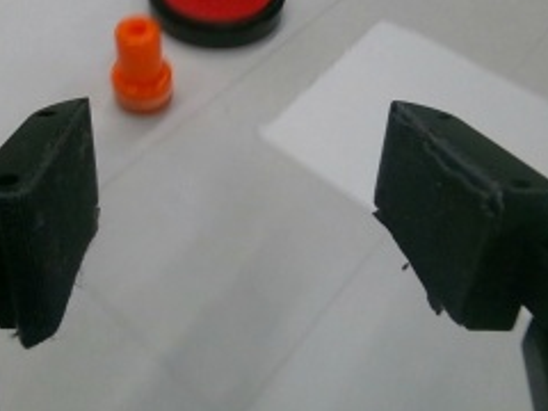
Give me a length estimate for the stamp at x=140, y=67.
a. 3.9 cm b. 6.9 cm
a.
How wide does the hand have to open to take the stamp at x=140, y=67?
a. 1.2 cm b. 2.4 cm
b.
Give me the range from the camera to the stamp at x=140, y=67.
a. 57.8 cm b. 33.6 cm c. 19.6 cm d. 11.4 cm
c.
